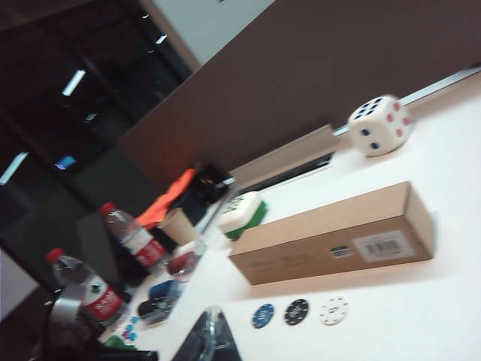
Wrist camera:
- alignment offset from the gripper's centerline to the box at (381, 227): 6 in to the right, then 7 in down
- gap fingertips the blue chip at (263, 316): 17 in
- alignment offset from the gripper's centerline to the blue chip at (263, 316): 1 in to the right, then 13 in down
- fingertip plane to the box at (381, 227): 10 in
